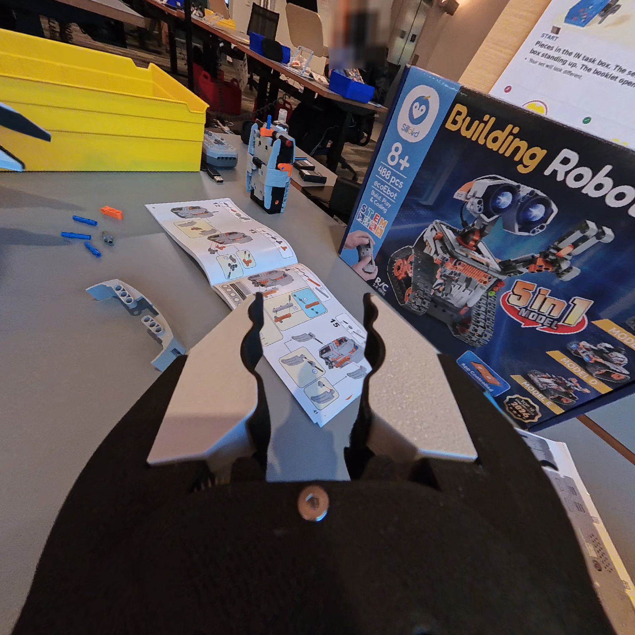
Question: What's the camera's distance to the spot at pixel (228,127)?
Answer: 287.3 cm.

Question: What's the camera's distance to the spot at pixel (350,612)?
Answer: 3.8 cm.

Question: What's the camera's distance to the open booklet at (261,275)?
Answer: 32.1 cm.

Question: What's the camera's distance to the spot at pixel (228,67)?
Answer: 372.7 cm.

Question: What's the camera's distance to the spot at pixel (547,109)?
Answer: 28.4 cm.

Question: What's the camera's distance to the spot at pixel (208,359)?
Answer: 8.9 cm.

